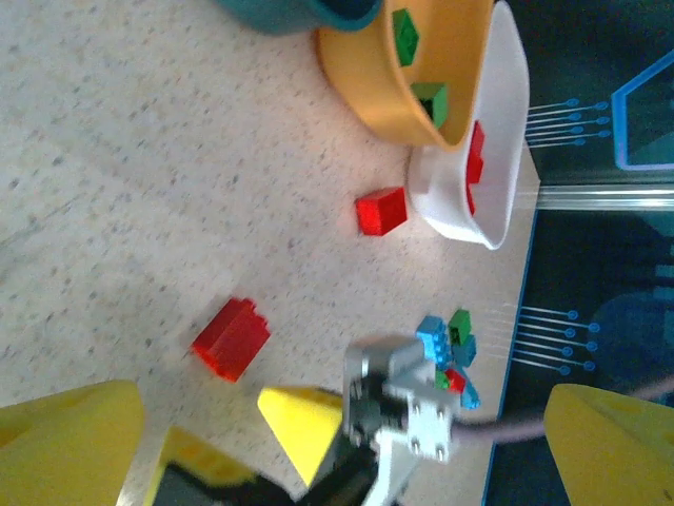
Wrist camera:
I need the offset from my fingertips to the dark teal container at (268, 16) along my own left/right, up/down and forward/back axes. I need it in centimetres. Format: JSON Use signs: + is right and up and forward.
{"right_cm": -4.2, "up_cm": 8.7, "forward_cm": 18.7}
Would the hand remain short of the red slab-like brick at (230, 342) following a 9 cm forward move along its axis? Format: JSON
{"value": true}
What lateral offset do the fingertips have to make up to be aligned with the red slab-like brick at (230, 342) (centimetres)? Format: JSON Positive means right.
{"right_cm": -6.6}
